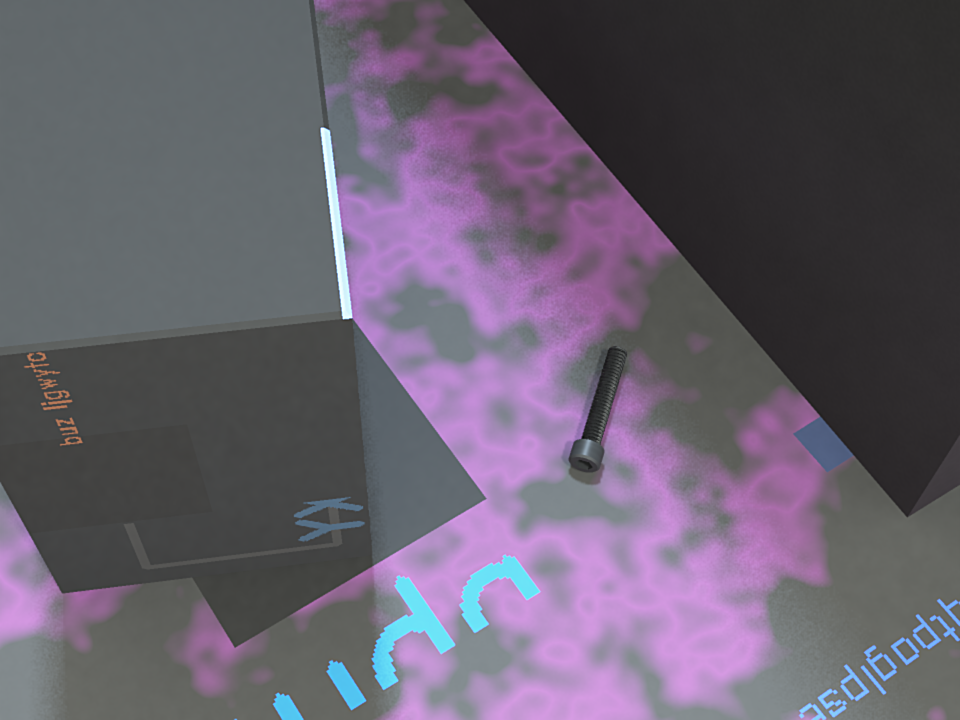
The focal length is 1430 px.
Operator: Tell me how far into the scene the bolt located at (x=598, y=414) sits, measured from the camera. Tell me briefly.
Robot: Looks like 27.5 cm.
Operator: What's the range from the camera to point (x=80, y=117)? Tell me briefly.
Robot: That's 21.3 cm.
Operator: Give me the depth of point (x=345, y=177). Tell me briefly.
Robot: Approximately 31.0 cm.
Operator: Depth-wise, which is further back, point (x=935, y=165) or point (x=813, y=663)? Tell me briefly.
Robot: Point (x=813, y=663), by depth.
Operator: Depth reading at point (x=280, y=275)? Tell me briefly.
Robot: Point (x=280, y=275) sits about 19.9 cm away.
